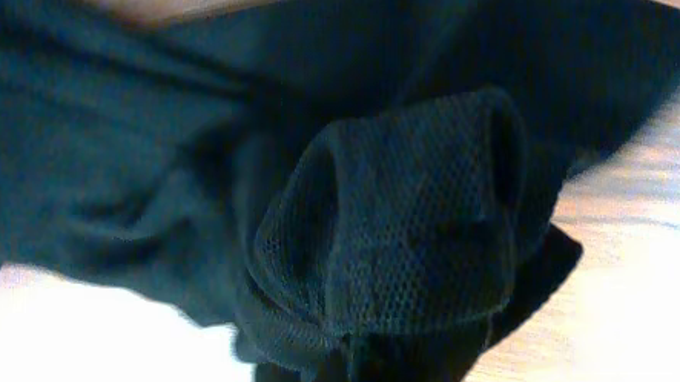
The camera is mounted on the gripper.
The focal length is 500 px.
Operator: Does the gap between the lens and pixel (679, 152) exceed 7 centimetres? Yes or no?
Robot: Yes.
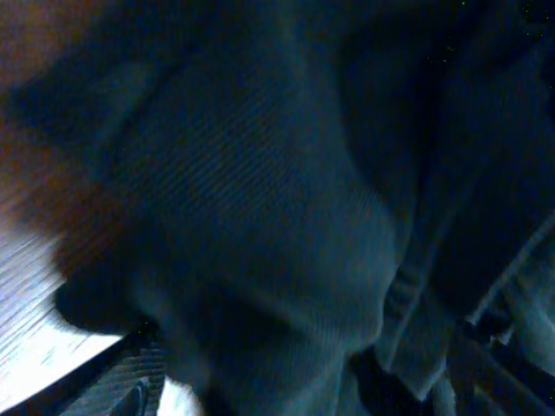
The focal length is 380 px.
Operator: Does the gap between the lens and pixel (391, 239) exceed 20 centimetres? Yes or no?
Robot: No.
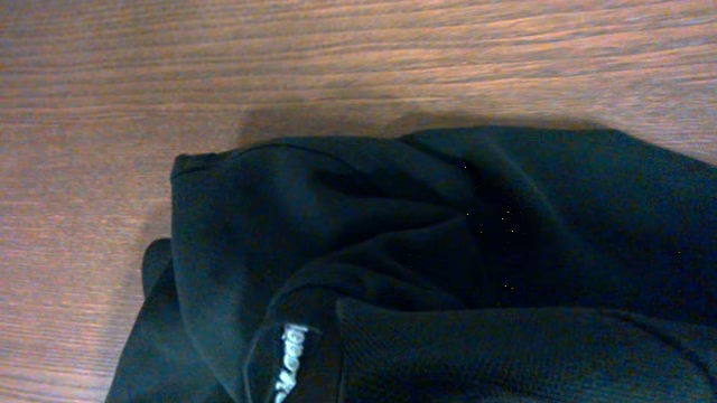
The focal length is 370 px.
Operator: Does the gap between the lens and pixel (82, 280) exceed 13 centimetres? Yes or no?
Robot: Yes.
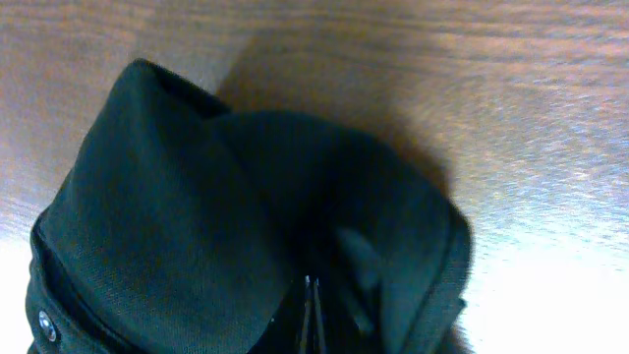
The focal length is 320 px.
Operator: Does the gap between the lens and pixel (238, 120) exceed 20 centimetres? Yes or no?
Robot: No.
